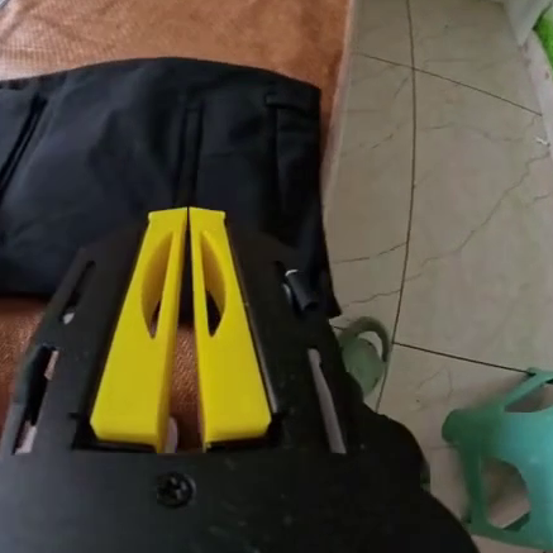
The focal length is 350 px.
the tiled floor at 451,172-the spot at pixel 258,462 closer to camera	spot at pixel 258,462
